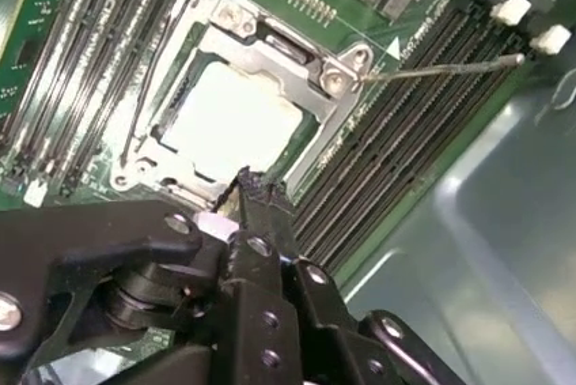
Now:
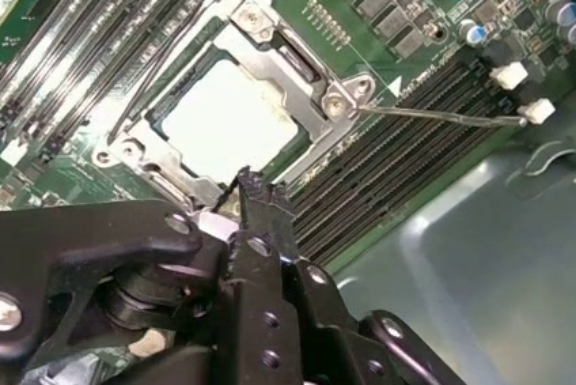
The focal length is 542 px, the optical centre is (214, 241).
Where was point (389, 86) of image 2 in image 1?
[387, 50]
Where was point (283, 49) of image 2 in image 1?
[269, 38]
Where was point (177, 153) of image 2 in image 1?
[189, 162]
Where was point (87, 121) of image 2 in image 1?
[99, 150]
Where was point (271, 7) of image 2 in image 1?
[248, 0]
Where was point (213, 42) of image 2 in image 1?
[199, 48]
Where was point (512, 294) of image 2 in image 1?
[557, 239]
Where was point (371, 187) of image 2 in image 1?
[392, 155]
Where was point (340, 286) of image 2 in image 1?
[382, 261]
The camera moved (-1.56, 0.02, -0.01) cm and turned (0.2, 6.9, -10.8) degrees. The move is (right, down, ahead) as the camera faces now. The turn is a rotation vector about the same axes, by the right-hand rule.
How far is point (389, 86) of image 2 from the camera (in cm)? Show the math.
Same point in image 1: (387, 50)
Lens distortion: small
Corrected for the turn = (387, 50) rotated by (-0.2, -6.9, 10.8) degrees = (349, 87)
Shift in x = 349 − 389 = -40 px
Pixels from centre = 349 − 214 = 135 px
Depth = (focal length × move right − pixels from centre × move ahead) / shift = (542 × (-1.56) − 135 × (-0.01)) / (-40) = (-845.52 − (-1.35)) / (-40) = -844.17 / (-40) = 21.1 cm
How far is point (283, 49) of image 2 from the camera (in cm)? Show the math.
Same point in image 1: (269, 38)
Lens distortion: small
Corrected for the turn = (269, 38) rotated by (-0.2, -6.9, 10.8) degrees = (240, 50)
Shift in x = 240 − 283 = -43 px
Pixels from centre = 240 − 214 = 26 px
Depth = (focal length × move right − pixels from centre × move ahead) / shift = (542 × (-1.56) − 26 × (-0.01)) / (-43) = (-845.52 − (-0.26)) / (-43) = -845.26 / (-43) = 19.7 cm
